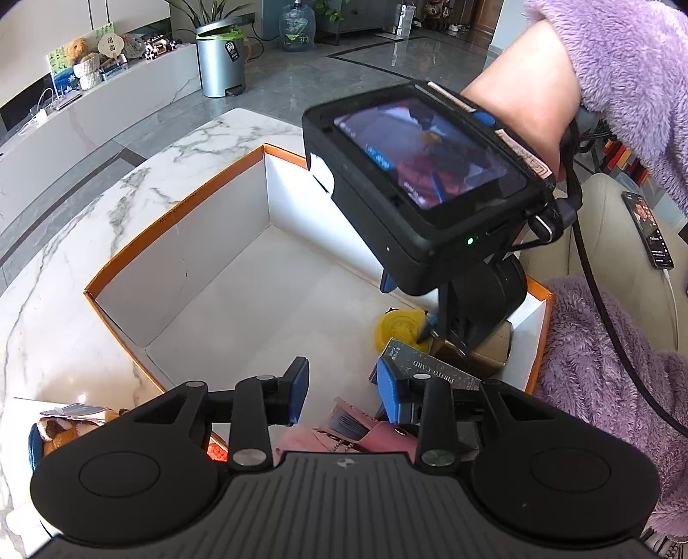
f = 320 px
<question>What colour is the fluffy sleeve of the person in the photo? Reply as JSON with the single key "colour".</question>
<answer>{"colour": "purple"}</answer>
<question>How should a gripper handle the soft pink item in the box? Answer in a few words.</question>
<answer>Pinch it gently, without crushing it.</answer>
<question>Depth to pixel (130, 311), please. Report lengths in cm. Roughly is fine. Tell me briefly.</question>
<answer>Somewhere near 22 cm.</answer>
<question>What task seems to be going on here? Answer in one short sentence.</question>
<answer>Someone seems to be using hand-held grippers to move small items into or out of an open box.</answer>
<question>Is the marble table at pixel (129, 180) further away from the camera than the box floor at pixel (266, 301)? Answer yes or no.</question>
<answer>Yes.</answer>
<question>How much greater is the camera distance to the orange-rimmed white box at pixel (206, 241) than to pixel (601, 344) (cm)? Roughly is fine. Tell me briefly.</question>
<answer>by 9 cm</answer>
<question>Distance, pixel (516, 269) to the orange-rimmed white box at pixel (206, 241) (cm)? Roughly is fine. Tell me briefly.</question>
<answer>Straight line: 25 cm.</answer>
